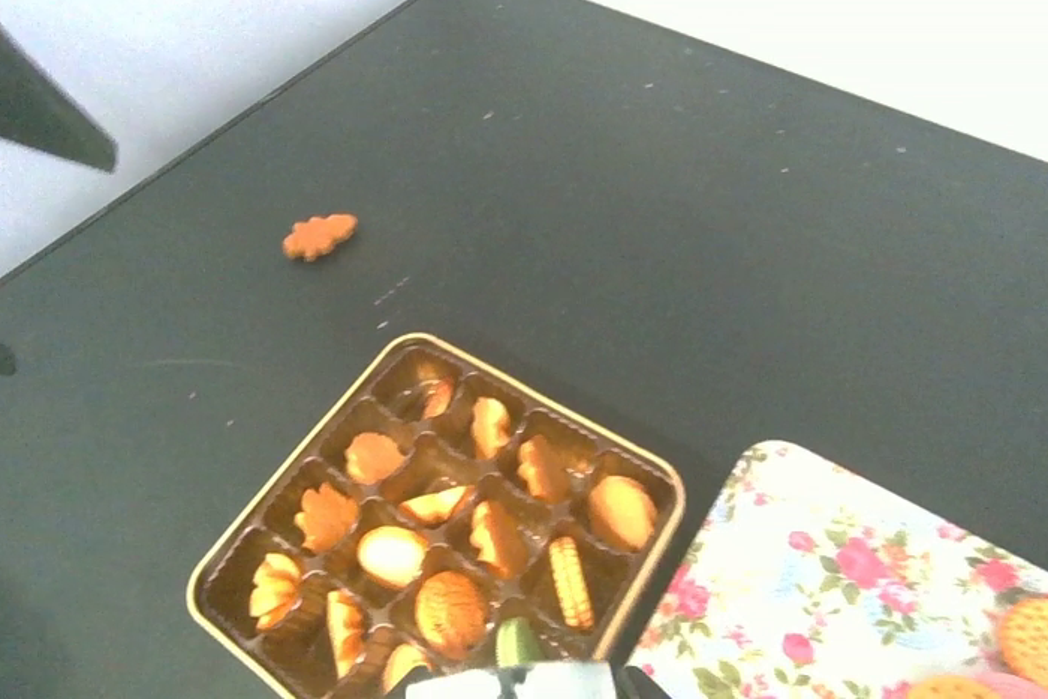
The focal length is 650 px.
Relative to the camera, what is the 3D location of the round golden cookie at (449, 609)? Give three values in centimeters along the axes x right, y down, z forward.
(-3.1, 12.8, 30.8)
